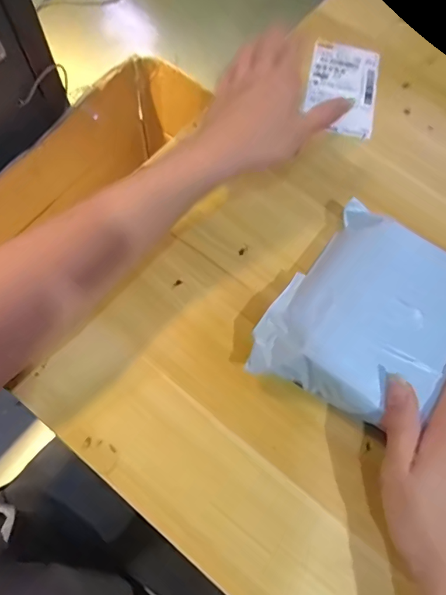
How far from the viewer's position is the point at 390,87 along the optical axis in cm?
48.8

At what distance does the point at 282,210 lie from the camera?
0.423 m

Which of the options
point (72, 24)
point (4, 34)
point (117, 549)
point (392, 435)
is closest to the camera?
point (392, 435)

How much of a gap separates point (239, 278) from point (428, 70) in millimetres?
351

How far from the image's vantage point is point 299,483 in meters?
0.333

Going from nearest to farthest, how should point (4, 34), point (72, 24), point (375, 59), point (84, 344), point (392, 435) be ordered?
point (392, 435) < point (84, 344) < point (375, 59) < point (4, 34) < point (72, 24)

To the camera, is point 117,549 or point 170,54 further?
point 170,54

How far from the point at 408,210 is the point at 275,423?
25.5 centimetres

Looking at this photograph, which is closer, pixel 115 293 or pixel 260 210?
pixel 115 293

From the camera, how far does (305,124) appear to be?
0.361 meters

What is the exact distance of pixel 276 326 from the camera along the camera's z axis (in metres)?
0.339

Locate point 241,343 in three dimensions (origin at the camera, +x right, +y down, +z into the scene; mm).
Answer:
(16, 39, 369)

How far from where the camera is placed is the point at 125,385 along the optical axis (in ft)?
1.150

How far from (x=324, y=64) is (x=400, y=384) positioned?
0.387 metres

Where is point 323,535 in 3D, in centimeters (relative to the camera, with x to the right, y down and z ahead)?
(7.5, 17.7, 32.1)

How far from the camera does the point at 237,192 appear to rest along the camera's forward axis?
1.388 feet

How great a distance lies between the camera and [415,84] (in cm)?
49.2

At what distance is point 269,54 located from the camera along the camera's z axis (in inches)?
15.11

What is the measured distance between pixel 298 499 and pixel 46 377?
0.221 metres

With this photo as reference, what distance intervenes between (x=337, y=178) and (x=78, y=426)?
0.335m

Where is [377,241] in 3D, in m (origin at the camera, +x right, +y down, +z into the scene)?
(0.127, -0.046, 0.352)

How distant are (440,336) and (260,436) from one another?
0.516ft

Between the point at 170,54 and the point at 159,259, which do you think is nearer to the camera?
the point at 159,259
